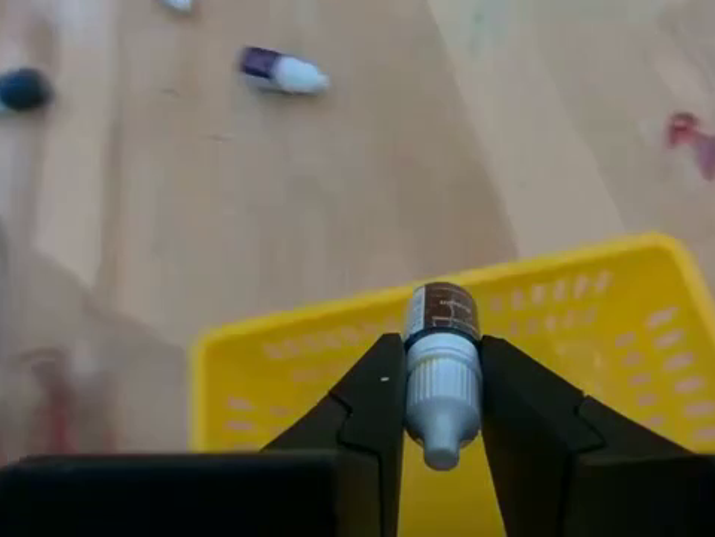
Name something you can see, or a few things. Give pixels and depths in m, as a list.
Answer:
- yellow basket [627,358]: 0.165 m
- small dropper bottle [443,372]: 0.094 m

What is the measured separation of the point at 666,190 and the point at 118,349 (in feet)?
0.84

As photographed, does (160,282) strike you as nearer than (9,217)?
Yes

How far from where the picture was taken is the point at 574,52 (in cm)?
24.0

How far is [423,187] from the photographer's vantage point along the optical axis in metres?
0.23

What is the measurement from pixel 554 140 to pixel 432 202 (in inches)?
2.58

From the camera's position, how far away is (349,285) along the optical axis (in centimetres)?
21.5

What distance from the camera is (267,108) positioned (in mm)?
268

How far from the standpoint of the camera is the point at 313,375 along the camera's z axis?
0.18 m

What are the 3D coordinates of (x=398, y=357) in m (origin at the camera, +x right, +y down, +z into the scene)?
(0.008, 0.017, 0.091)

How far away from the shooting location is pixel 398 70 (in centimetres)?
25.9

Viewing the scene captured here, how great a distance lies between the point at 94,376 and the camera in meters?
0.22

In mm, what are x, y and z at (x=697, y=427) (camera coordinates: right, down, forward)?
(99, 46, 132)

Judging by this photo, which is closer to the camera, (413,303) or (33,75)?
(413,303)

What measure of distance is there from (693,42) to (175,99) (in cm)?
27.9

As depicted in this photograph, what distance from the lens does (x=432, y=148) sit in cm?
23.5

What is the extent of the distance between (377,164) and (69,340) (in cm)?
16.8

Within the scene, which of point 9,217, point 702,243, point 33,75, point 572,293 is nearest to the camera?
point 572,293
